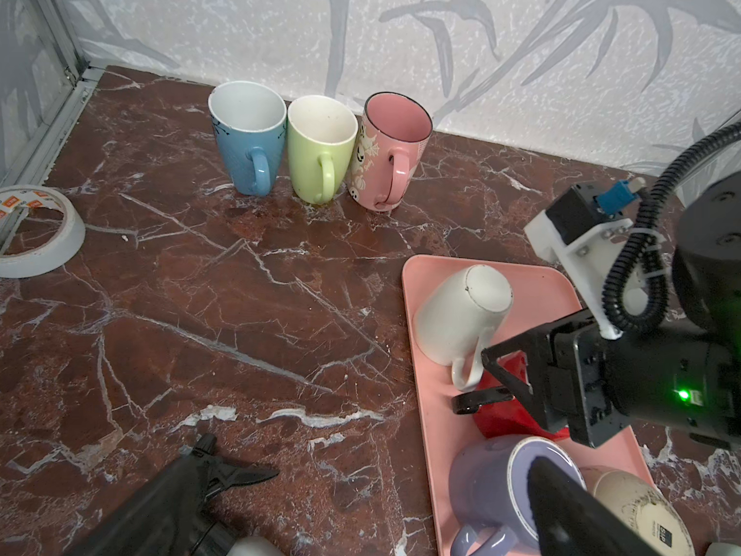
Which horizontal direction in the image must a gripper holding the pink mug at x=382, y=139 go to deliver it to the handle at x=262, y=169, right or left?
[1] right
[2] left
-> 2
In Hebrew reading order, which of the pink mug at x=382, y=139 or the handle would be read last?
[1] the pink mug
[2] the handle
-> 2
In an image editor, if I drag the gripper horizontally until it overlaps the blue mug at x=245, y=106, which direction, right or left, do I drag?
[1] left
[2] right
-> 1
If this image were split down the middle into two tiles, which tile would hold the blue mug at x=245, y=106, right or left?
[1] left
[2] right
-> 1
